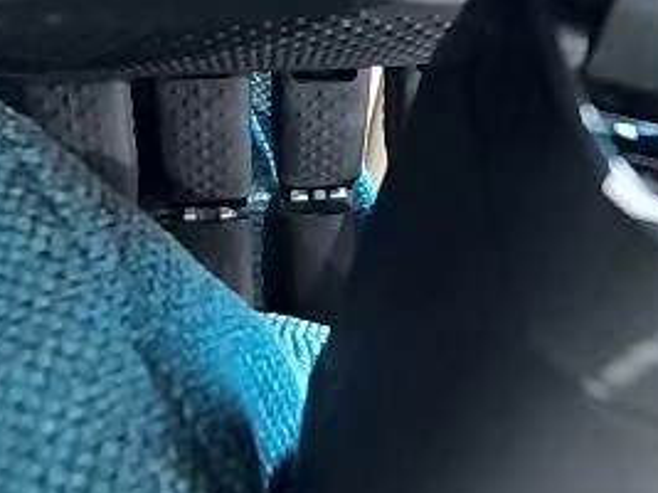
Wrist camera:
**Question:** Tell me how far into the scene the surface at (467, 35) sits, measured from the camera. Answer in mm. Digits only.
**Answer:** 67

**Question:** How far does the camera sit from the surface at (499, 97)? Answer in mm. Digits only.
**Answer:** 62

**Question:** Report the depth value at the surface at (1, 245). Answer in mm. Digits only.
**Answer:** 65

